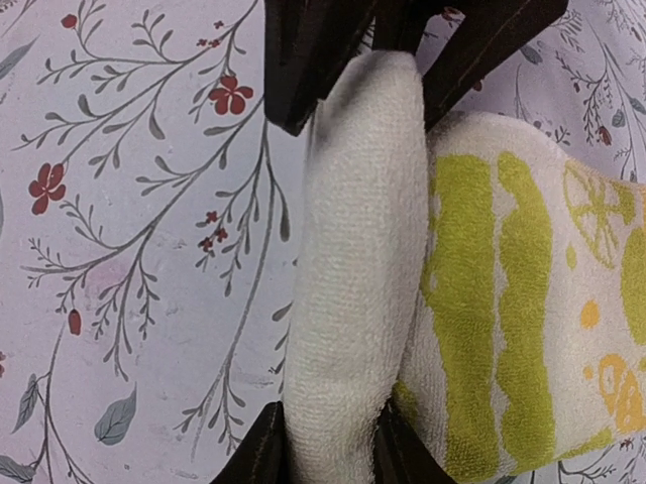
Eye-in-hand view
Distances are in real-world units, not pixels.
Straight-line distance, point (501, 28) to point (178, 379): 13.6 centimetres.
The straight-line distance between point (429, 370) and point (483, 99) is 10.7 centimetres.
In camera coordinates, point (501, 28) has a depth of 7.0 centimetres.
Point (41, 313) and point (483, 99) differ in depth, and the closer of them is point (41, 313).
